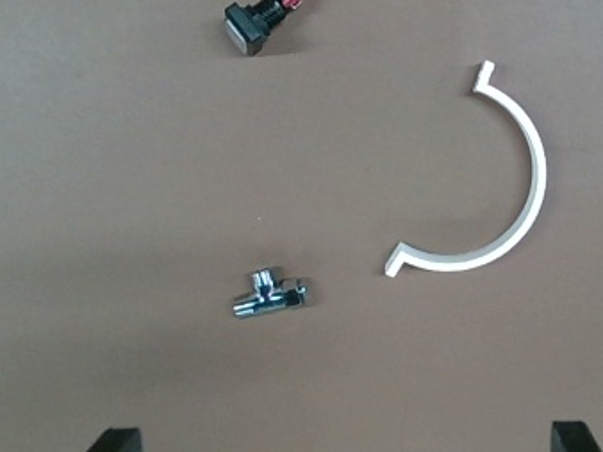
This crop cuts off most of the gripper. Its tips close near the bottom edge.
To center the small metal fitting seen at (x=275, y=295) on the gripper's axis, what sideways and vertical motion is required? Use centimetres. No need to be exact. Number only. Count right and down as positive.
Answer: [-9, 7]
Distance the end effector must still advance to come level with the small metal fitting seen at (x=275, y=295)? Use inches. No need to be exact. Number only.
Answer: 16
